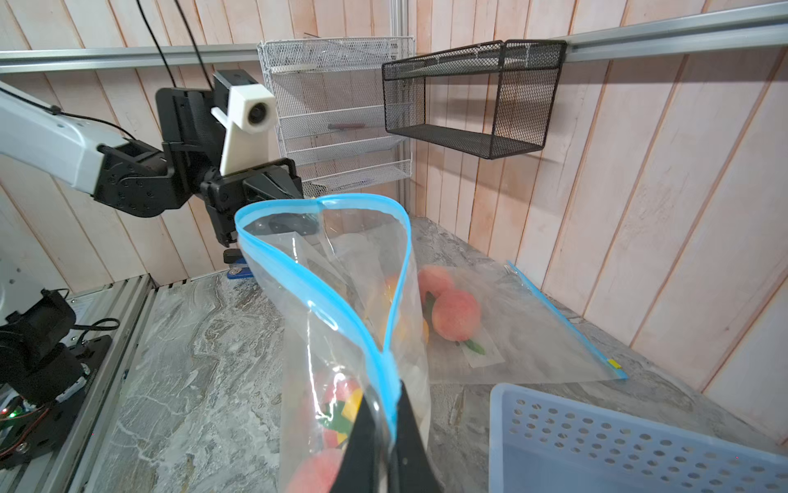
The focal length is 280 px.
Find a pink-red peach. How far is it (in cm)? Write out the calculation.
Pixel: (455, 310)
Opposite edges: (431, 315), (480, 315)
Size in the image = 480 − 431 = 49 px
True size ≈ 7.4 cm
Depth = focal length × true size ÷ size in the image = 280 × 7.4 ÷ 49 = 42.3 cm
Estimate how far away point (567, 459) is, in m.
0.296
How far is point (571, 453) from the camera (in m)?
0.291
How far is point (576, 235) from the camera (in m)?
0.457
